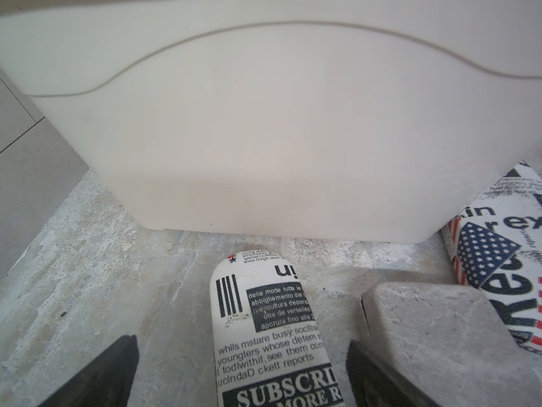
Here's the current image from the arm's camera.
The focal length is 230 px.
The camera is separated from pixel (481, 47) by 8 centimetres.
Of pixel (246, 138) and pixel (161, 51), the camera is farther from pixel (246, 138).
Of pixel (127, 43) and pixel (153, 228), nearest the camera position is pixel (127, 43).
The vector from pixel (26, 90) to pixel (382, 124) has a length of 16 centimetres.
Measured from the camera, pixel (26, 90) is 9 centimetres away.
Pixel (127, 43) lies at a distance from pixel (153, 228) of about 15 centimetres.
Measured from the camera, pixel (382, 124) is 10 centimetres away.
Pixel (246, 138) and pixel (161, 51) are 5 centimetres apart.
